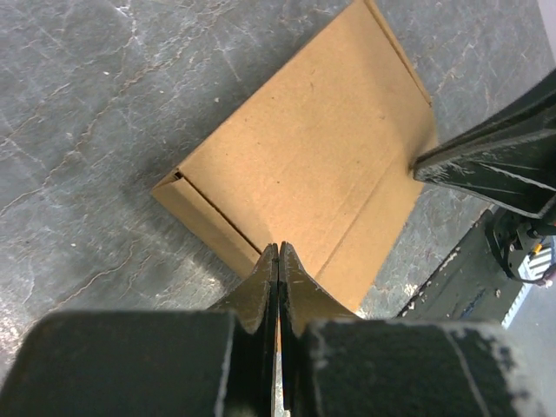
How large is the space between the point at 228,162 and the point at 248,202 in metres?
0.021

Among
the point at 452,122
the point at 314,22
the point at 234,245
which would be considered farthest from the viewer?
the point at 452,122

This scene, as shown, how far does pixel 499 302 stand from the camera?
1.243ft

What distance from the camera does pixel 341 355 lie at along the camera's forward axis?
32 mm

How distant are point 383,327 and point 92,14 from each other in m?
0.218

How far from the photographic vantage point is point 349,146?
20.2 cm

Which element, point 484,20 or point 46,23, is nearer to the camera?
point 46,23

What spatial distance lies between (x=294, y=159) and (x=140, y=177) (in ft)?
0.280

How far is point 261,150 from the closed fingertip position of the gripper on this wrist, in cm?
5.3

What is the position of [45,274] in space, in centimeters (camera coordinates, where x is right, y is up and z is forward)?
(-11.3, -3.1, 16.1)

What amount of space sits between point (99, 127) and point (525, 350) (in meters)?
0.499

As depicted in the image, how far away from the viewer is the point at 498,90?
1.393ft

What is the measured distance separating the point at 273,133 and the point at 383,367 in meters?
0.153

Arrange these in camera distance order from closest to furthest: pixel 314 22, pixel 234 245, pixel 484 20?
pixel 234 245 < pixel 314 22 < pixel 484 20

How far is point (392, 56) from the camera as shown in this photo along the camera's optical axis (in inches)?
9.07

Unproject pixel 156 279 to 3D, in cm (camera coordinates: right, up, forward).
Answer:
(-7.0, -3.9, 18.8)

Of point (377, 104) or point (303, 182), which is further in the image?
point (377, 104)

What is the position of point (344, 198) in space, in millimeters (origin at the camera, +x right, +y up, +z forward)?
(35, 6, 196)

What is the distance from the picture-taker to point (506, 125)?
0.658 ft

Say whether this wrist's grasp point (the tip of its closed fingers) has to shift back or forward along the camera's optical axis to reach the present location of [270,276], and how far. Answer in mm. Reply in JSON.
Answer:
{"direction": "back", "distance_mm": 44}

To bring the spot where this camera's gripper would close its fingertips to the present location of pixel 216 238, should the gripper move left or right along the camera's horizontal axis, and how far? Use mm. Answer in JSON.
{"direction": "left", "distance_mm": 31}

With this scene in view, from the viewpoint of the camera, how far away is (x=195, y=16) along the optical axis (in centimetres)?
21.2

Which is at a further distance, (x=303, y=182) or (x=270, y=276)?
(x=303, y=182)

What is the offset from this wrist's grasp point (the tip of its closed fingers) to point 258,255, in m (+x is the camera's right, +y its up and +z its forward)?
(-0.010, -0.003, 0.015)

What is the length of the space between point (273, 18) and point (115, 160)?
15.2 cm

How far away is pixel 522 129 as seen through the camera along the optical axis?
0.624 ft

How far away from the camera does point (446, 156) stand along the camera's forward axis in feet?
0.712
